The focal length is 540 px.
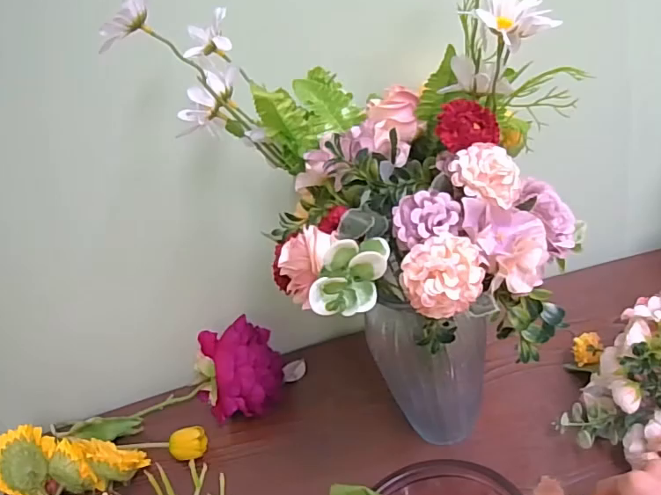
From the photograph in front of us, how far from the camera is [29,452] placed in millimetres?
557

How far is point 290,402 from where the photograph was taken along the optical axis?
2.062 ft

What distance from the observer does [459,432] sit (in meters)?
0.48

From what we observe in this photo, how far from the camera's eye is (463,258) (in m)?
0.27

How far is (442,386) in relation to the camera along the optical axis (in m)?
0.44

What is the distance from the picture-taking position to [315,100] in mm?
401

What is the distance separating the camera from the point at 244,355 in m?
0.61

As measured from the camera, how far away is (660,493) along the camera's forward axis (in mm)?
314
